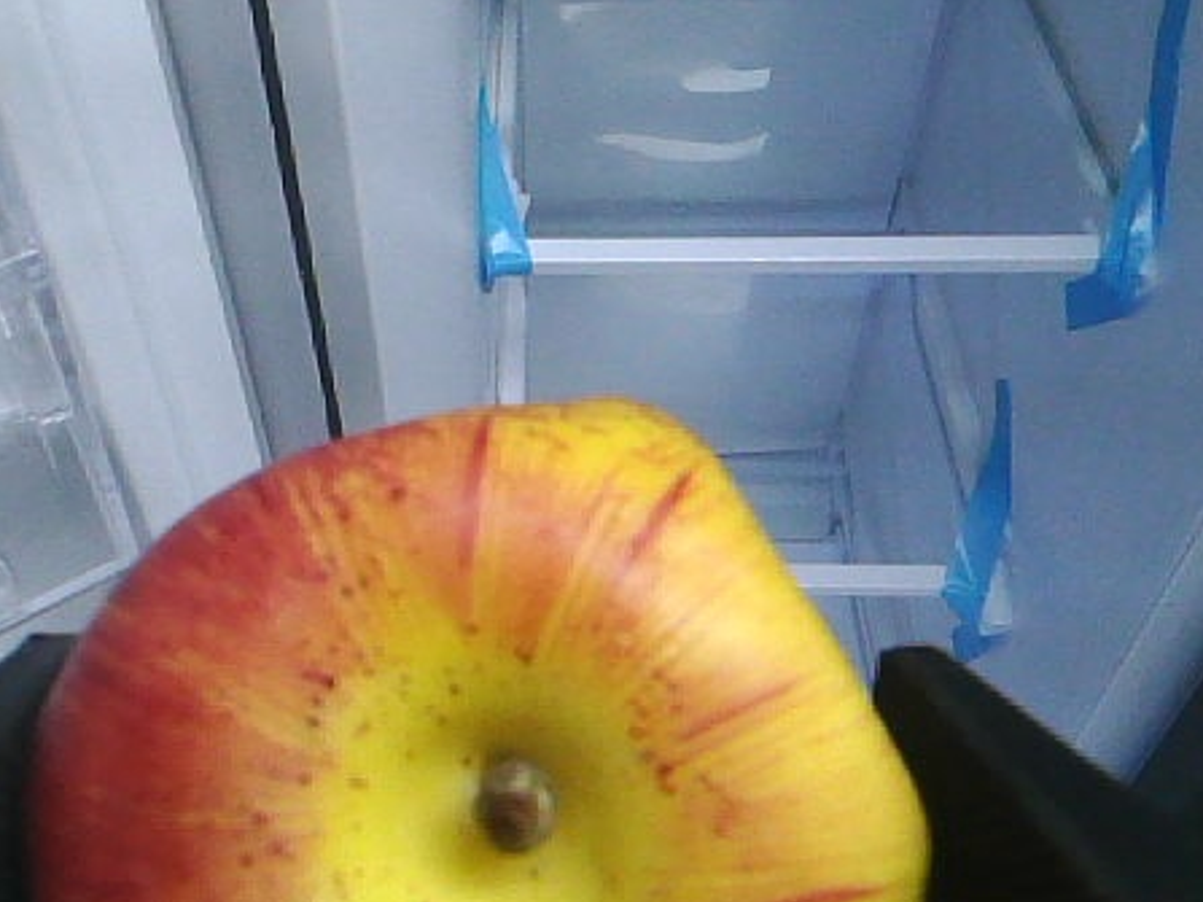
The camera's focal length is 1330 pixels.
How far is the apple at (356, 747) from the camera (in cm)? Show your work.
Real size ~ 6.1 cm
Edge pixels: (39, 747), (892, 747)
Size in pixels = 892 - 39 = 853 px
Depth = focal length * real size / size in pixels = 1330 * 6.1 / 853 = 9.5 cm
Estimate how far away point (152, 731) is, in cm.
9.1
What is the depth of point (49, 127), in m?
0.273
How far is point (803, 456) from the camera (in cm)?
116.8
